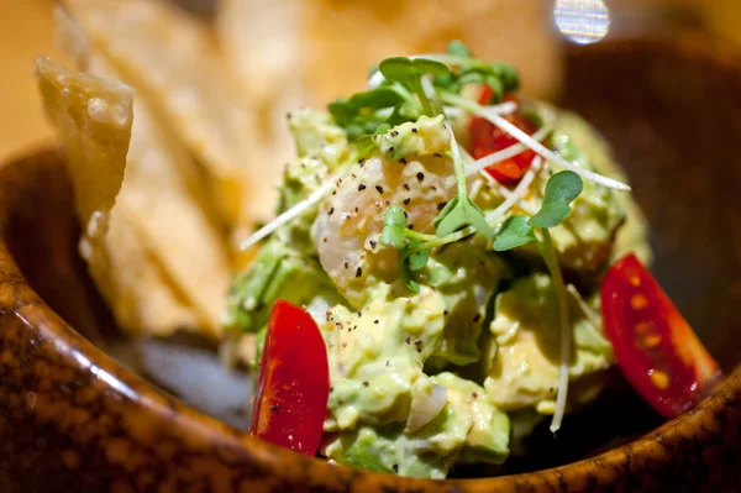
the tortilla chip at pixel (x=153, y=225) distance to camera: 10.6 inches
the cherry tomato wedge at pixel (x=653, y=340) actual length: 1.1 inches
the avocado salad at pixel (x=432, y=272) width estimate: 2.7 inches
